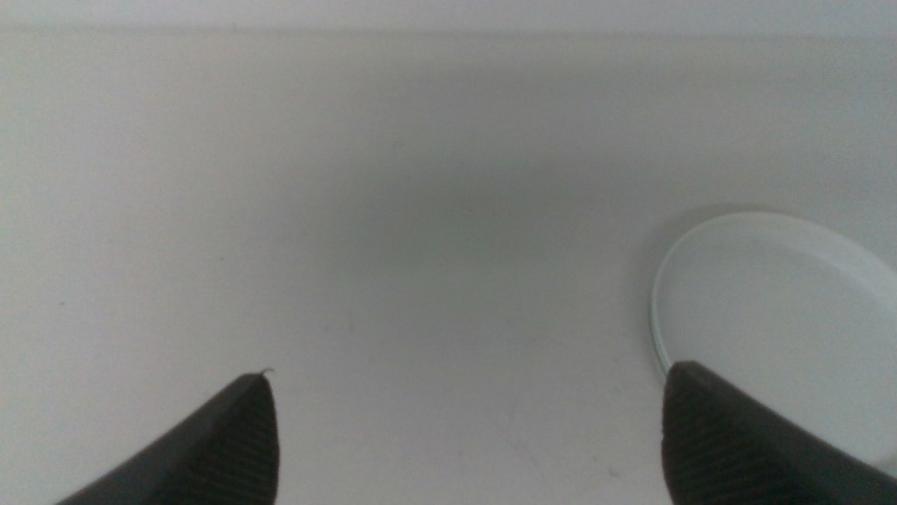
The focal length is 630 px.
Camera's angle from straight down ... 34°
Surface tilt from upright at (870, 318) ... 86°
